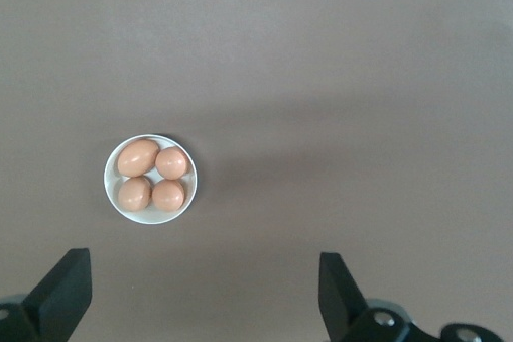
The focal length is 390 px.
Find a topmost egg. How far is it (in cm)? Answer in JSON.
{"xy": [136, 159], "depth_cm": 50.8}
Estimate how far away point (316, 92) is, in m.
0.541
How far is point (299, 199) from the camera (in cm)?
56.2
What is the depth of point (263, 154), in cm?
55.1
